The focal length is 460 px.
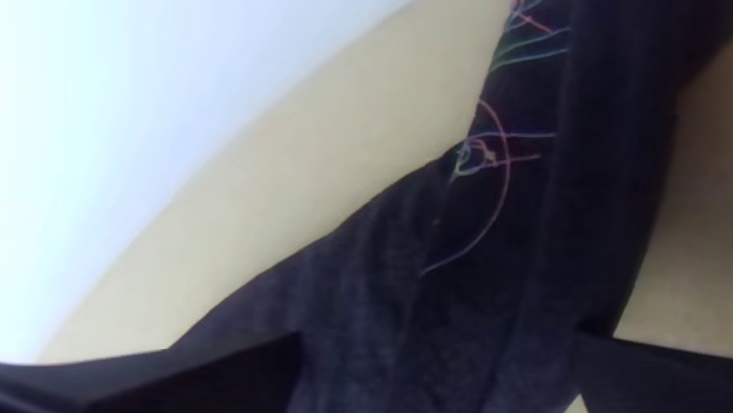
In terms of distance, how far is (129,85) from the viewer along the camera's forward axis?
44.3 cm

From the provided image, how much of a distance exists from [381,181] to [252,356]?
0.608ft

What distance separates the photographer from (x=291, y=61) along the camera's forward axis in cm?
50.9

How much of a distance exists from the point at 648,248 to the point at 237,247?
244 millimetres

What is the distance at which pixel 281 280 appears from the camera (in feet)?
0.76

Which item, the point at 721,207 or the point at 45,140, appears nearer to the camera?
the point at 721,207

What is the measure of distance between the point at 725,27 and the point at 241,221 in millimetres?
337

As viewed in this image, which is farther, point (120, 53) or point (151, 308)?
point (120, 53)

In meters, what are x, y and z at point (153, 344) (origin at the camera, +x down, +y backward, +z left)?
(0.093, -0.288, 0.152)

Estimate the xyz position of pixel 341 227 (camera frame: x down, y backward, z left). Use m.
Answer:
(0.010, -0.230, 0.012)

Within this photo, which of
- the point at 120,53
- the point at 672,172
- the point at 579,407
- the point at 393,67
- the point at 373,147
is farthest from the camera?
the point at 120,53

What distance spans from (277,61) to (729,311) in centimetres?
48.7

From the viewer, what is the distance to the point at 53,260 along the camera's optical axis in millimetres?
484

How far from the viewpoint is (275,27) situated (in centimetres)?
48.2

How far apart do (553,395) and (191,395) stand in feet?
0.37

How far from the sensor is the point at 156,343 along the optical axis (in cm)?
28.7

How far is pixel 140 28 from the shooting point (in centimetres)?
41.9

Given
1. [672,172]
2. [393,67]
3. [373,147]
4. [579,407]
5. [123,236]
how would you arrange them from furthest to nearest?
[123,236] → [393,67] → [373,147] → [672,172] → [579,407]

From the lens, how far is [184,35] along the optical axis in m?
0.44

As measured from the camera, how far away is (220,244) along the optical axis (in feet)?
1.03

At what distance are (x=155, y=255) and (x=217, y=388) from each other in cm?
33.1

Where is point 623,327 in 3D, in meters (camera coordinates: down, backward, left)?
(0.043, -0.143, -0.091)

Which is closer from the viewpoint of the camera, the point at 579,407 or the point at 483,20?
the point at 579,407
